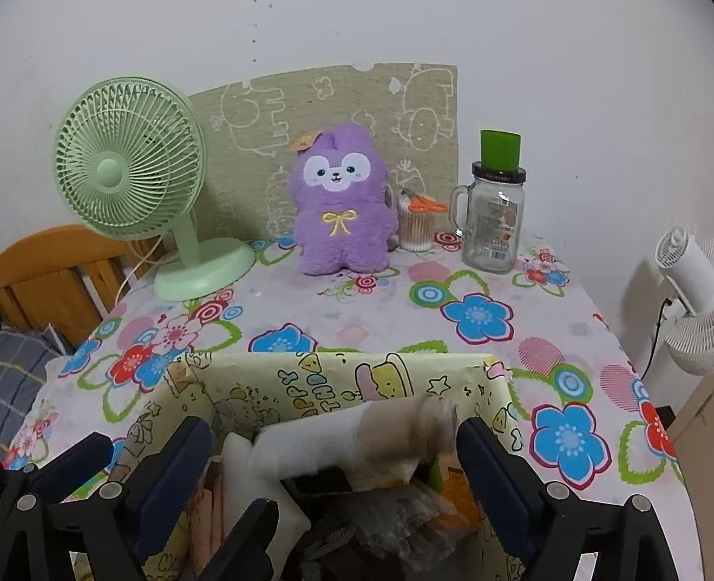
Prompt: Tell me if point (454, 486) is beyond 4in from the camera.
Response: yes

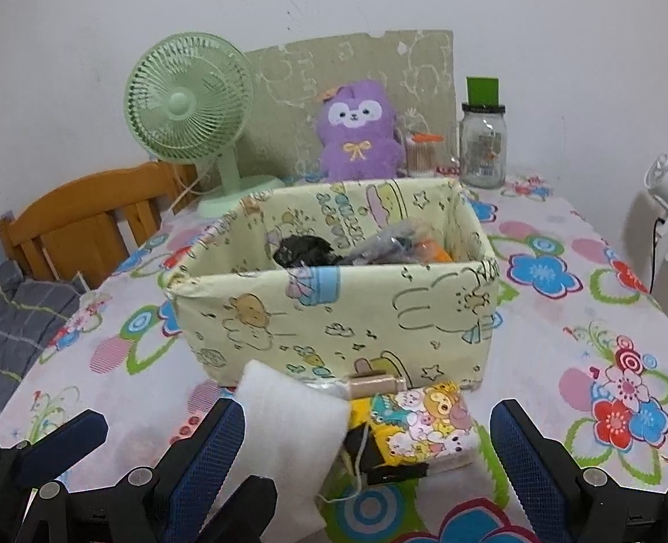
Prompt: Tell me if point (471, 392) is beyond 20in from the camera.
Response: no

